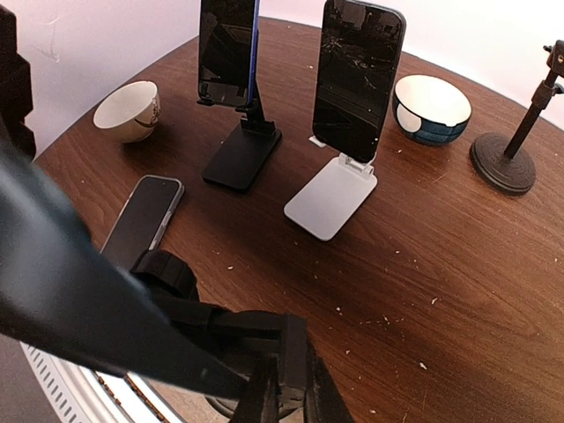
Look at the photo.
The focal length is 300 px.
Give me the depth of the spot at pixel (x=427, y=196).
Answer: about 34.1 cm
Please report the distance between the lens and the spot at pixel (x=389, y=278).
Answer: about 29.2 cm
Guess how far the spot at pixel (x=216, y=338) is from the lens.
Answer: about 9.1 cm
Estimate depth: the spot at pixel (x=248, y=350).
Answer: about 9.3 cm
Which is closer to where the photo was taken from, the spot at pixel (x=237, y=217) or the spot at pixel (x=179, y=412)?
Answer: the spot at pixel (x=179, y=412)
